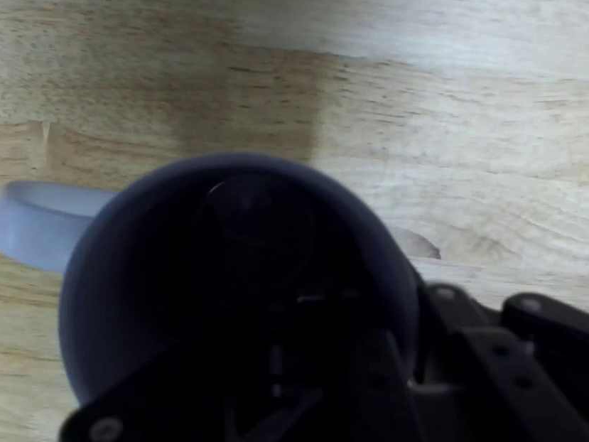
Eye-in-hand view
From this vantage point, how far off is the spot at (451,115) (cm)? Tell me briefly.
Roughly 27.4 cm from the viewpoint.

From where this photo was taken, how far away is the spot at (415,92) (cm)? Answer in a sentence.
It's 27.1 cm away.

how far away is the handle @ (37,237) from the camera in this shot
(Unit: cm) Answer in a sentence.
The handle @ (37,237) sits about 14.6 cm away.

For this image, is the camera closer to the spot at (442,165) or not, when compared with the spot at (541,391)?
No.

